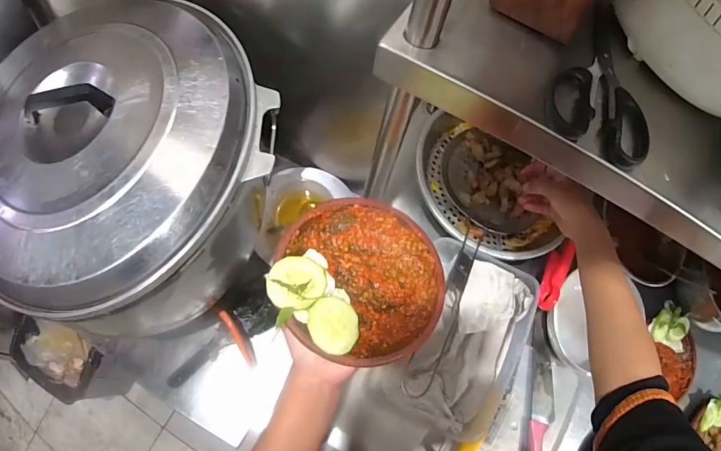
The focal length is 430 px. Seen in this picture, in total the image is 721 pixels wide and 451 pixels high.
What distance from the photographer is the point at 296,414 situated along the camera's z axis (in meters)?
0.391

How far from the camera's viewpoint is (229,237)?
0.654 m

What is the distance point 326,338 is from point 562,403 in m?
0.408

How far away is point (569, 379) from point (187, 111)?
64.3 cm

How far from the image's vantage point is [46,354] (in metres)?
0.913

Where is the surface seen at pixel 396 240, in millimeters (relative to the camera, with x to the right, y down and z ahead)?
(37, 16, 446)

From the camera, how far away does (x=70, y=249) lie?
0.398 m

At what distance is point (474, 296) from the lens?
528 millimetres

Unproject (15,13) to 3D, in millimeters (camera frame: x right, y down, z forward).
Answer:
(-623, -340, 506)

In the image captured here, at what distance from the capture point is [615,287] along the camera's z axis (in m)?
0.411

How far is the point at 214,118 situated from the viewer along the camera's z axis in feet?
1.541

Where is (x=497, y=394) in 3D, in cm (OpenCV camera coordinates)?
(18.1, 23.4, 53.4)

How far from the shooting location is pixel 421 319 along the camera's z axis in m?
0.413

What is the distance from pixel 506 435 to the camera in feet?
1.726
